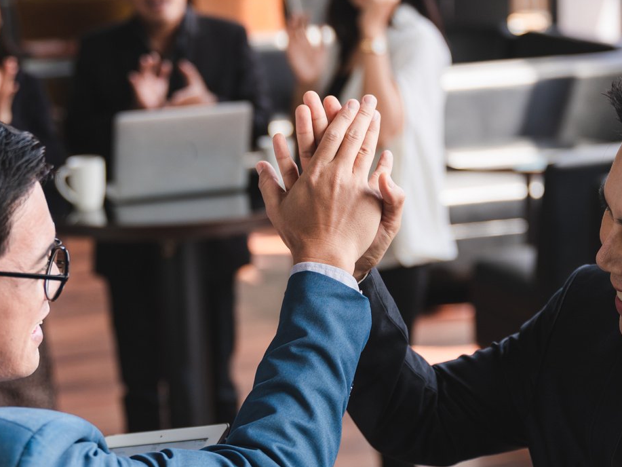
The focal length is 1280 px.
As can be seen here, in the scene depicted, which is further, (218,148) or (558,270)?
(558,270)

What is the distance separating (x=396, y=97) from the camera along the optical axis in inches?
115

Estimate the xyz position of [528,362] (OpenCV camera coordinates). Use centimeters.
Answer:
(27, 16, 159)

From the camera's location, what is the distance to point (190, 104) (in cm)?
318

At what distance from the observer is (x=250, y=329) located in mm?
5350

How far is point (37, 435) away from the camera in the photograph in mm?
998

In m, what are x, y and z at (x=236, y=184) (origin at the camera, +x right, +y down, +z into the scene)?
(-0.18, -0.12, 3.01)

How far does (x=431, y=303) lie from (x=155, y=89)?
2.56m

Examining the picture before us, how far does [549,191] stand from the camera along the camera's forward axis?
400cm

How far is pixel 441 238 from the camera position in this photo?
9.81ft

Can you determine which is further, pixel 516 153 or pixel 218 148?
pixel 516 153

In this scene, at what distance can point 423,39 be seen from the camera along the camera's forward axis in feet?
9.99

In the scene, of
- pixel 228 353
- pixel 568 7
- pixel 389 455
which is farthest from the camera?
pixel 568 7

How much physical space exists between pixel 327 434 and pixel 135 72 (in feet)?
7.49

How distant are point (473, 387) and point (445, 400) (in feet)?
0.13

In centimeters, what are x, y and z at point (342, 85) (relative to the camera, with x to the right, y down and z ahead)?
(8, -35, 307)

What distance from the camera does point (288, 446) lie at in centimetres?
112

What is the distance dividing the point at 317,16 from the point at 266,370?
312 inches

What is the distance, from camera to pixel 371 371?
149 cm

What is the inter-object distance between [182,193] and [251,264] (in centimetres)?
60

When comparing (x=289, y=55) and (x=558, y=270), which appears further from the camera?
(x=558, y=270)

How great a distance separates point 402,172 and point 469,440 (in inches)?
56.1

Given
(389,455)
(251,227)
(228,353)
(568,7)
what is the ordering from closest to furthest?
(389,455) < (251,227) < (228,353) < (568,7)
